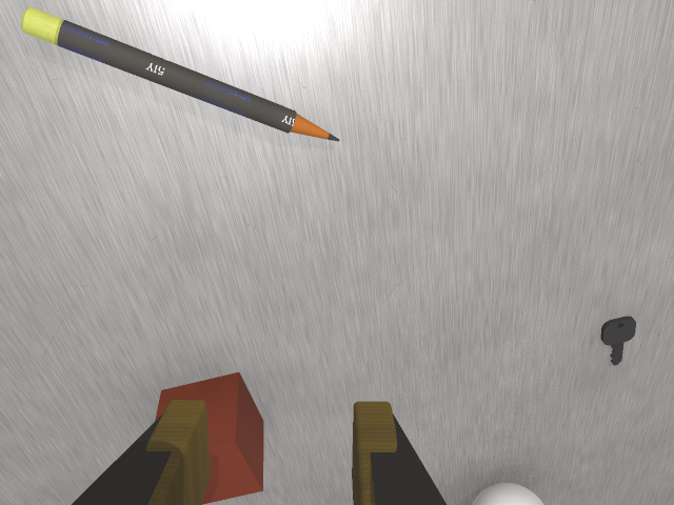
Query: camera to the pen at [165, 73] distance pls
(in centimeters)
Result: Depth: 21.9 cm.
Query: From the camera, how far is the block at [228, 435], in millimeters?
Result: Its depth is about 299 mm.
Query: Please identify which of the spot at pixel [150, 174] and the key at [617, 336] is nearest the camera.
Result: The spot at pixel [150, 174] is nearer.
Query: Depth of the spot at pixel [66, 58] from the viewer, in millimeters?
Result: The depth is 221 mm.
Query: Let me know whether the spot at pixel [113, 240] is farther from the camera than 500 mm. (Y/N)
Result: N.
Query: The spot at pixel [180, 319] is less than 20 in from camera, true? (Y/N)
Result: Y.
